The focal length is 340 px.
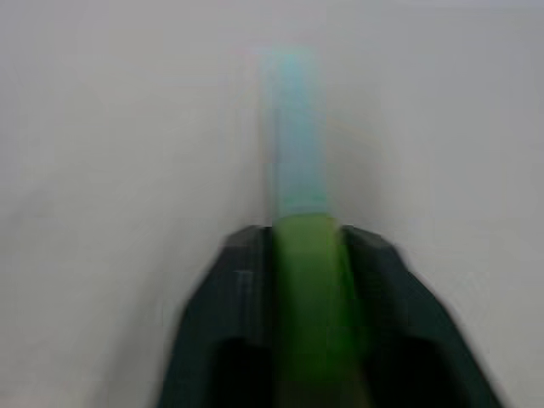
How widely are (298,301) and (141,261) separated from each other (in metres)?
0.048

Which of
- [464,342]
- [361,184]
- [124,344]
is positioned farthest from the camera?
[361,184]

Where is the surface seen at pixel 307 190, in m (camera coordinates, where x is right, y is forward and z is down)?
(0.012, 0.101, -0.004)

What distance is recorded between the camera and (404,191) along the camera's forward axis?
0.109 meters

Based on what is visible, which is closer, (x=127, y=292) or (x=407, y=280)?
(x=407, y=280)

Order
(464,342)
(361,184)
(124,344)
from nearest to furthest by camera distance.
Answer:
1. (464,342)
2. (124,344)
3. (361,184)

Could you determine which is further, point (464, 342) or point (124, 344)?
point (124, 344)

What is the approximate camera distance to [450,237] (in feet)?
0.329

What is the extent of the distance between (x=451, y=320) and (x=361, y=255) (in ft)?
0.073

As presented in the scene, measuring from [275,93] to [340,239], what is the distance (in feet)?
0.227

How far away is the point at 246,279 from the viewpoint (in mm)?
69

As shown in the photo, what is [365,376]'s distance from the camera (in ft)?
0.227

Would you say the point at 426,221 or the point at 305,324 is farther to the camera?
the point at 426,221

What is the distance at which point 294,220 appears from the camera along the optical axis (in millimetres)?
91

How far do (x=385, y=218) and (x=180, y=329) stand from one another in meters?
0.070

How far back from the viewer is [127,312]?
0.286ft

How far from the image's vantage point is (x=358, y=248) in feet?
0.263

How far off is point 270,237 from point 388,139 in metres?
0.063

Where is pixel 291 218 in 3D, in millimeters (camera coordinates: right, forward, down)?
(7, 92, 4)

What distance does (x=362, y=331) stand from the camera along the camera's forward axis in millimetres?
71

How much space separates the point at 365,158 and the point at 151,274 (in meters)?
0.079

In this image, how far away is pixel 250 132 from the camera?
0.124m

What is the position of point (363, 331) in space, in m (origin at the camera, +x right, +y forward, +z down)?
(0.021, 0.071, 0.027)
